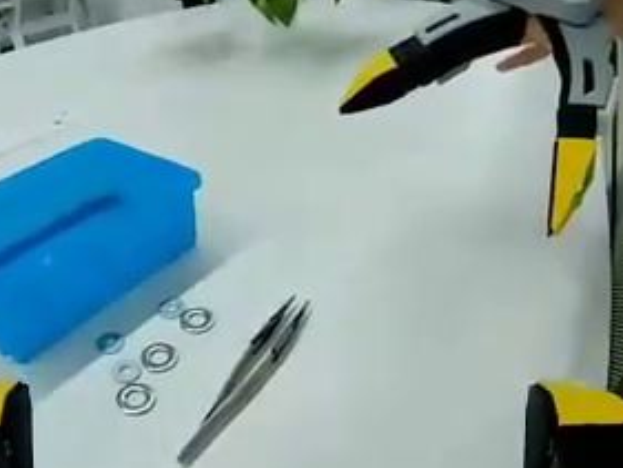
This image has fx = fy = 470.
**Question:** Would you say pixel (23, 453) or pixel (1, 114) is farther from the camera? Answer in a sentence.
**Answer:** Between pixel (23, 453) and pixel (1, 114), the one lying at greater depth is pixel (1, 114).

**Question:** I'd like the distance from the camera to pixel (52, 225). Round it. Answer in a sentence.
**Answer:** From where the picture was taken, pixel (52, 225) is about 32 cm away.

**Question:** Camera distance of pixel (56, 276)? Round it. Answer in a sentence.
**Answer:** The photo places pixel (56, 276) at a depth of 22 cm.

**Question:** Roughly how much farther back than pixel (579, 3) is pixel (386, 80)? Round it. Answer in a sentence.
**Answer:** Along the optical axis, pixel (386, 80) lies beyond pixel (579, 3) by 8 cm.

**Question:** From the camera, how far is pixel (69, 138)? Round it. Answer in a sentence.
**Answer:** The distance between the camera and pixel (69, 138) comes out to 46 cm.

